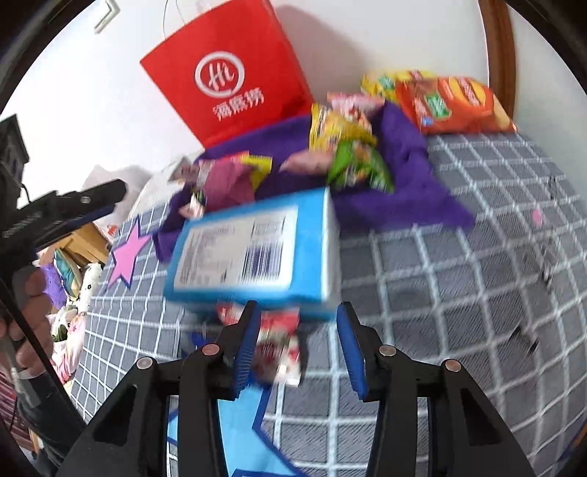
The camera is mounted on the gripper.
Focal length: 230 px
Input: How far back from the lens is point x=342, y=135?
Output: 0.209 metres
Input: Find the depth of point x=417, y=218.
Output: 0.184 metres
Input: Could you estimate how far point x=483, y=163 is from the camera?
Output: 0.193 metres
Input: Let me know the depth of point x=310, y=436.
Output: 0.124 metres
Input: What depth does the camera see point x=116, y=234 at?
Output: 0.426 metres
